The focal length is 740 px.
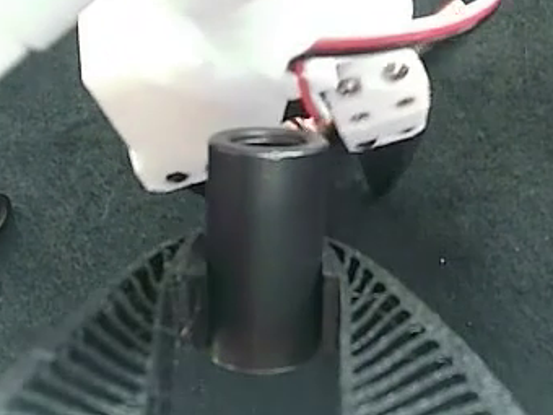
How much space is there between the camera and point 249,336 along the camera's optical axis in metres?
0.115

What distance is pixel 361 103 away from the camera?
143 mm

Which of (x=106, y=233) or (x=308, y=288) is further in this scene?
(x=106, y=233)

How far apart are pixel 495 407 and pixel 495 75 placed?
167 mm

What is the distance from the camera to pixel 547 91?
0.234 m

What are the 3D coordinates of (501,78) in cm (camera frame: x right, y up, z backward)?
(7.4, 4.2, -23.9)

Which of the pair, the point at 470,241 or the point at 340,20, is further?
the point at 470,241

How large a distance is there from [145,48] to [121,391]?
5.7 cm

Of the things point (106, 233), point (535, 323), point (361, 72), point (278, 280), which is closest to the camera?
point (278, 280)

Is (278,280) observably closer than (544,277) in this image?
Yes

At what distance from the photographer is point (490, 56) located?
242 millimetres

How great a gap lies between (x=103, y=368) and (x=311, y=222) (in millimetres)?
37

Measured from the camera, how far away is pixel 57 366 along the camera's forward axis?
0.323 ft

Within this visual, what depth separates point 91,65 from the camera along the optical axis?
12.8cm

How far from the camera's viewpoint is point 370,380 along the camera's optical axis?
98 mm

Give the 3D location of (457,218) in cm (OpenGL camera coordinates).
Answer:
(5.7, -0.3, -23.3)

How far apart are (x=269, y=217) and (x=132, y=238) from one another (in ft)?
0.537

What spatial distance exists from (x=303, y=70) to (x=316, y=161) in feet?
0.083

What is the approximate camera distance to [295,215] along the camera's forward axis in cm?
11.1

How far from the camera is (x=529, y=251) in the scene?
225 mm

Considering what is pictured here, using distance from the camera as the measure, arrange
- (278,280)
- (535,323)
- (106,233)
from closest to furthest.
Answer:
(278,280), (535,323), (106,233)

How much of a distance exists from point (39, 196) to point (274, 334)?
189 millimetres

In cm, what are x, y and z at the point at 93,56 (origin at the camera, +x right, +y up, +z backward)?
(-3.2, 2.6, -12.7)
